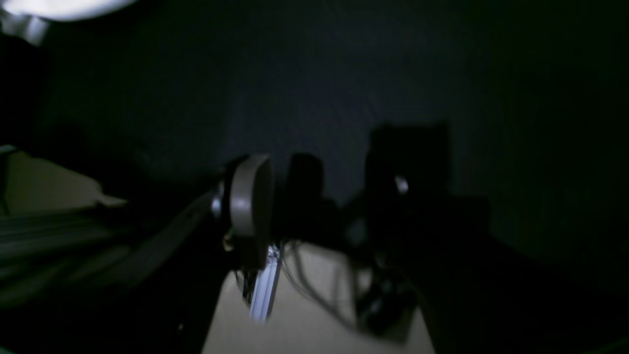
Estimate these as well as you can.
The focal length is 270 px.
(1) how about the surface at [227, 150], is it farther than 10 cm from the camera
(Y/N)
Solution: Y.
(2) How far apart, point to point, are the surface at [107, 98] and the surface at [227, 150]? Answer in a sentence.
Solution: distance from the surface at [107, 98] to the surface at [227, 150] is roughly 9.5 cm
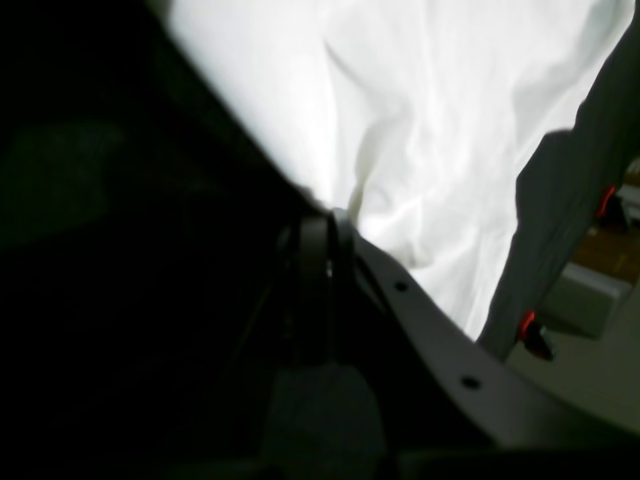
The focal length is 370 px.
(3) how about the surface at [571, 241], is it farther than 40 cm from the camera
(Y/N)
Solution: Y.
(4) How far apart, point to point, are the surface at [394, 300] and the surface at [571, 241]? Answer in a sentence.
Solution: distance from the surface at [394, 300] to the surface at [571, 241] is roughly 54.5 cm
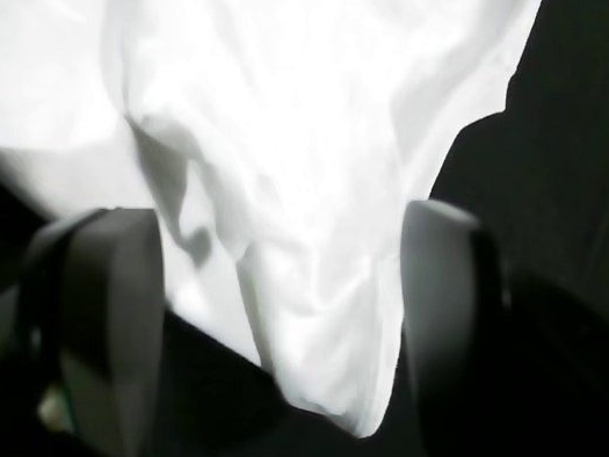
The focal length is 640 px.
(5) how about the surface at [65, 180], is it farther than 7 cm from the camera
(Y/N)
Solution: Y.
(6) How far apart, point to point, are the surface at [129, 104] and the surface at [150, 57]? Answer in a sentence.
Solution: distance from the surface at [129, 104] to the surface at [150, 57] is roughly 1.5 cm
